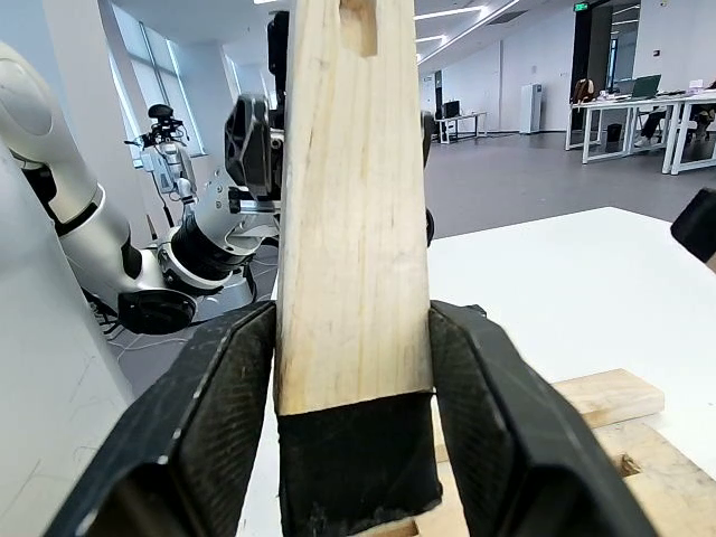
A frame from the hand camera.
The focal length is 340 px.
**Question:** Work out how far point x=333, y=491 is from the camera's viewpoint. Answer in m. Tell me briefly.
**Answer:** Roughly 0.081 meters from the viewpoint.

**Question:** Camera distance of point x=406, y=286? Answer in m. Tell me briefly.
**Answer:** Somewhere near 0.089 meters.

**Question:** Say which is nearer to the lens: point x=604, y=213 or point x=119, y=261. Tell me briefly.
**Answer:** Point x=119, y=261 sits closer.

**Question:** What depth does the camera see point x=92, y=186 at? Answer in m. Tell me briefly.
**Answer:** 0.294 meters.

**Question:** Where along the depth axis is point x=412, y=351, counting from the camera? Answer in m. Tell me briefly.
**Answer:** About 0.086 meters.

